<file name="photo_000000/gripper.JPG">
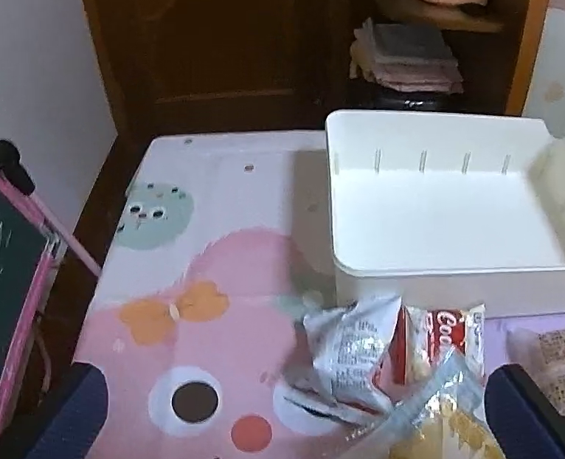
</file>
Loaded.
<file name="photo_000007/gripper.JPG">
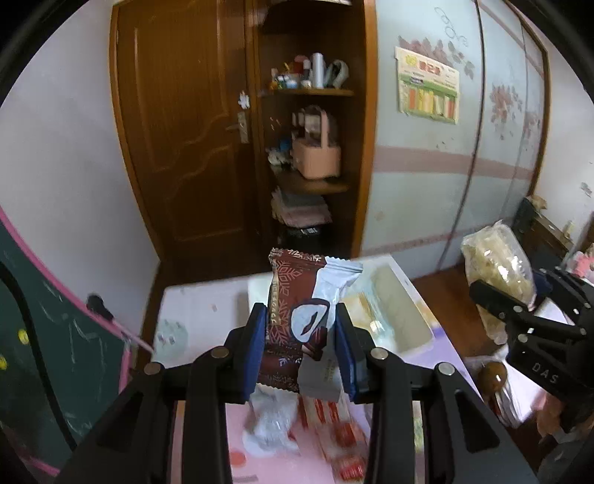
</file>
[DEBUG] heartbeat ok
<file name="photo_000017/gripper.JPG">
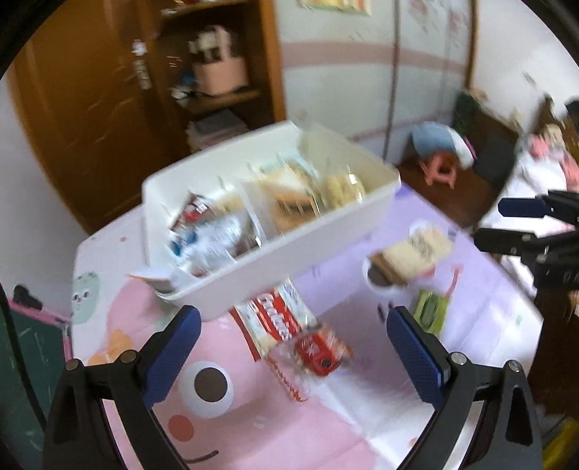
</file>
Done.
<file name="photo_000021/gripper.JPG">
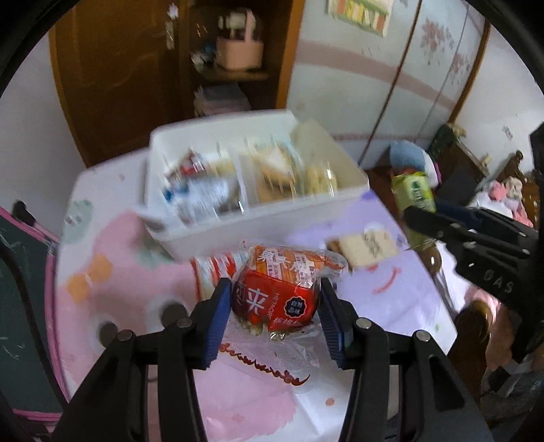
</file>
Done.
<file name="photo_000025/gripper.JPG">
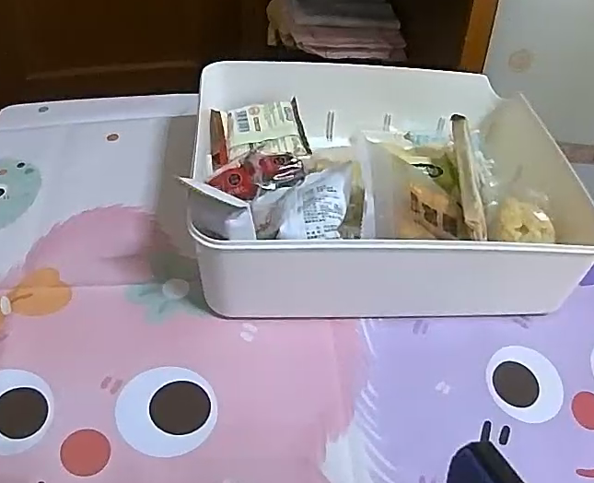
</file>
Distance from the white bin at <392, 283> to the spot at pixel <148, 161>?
Close to 28.2 centimeters.
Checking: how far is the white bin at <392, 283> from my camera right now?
It's roughly 38.9 centimeters from the lens.
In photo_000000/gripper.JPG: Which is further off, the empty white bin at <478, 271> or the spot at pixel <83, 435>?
It would be the empty white bin at <478, 271>.
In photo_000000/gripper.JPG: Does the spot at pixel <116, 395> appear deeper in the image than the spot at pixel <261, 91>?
no
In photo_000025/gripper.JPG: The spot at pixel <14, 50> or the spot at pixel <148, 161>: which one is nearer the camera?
The spot at pixel <148, 161>, I think.
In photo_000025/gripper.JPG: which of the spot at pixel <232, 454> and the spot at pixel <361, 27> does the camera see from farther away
the spot at pixel <361, 27>
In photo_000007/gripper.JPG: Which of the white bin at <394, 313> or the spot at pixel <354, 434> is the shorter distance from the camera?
Closer: the spot at pixel <354, 434>
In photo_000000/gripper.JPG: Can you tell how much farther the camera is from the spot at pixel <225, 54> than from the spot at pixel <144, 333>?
Close to 112.2 centimeters.
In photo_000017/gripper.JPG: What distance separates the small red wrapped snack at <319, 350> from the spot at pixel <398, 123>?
roughly 154.0 centimeters
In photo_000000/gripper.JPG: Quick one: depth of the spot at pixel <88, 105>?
Somewhere near 146.4 centimeters.
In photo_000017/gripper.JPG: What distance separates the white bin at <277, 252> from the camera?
Estimated at 22.1 centimeters.
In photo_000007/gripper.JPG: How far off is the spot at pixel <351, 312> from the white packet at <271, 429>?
Roughly 28.7 centimeters in a straight line.
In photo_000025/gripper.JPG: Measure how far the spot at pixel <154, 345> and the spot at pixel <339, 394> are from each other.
13.5 centimeters
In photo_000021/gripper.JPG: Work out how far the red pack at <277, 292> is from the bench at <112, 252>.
About 32.1 centimeters, straight-line.
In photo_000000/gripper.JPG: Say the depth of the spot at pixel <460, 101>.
Around 122.7 centimeters.
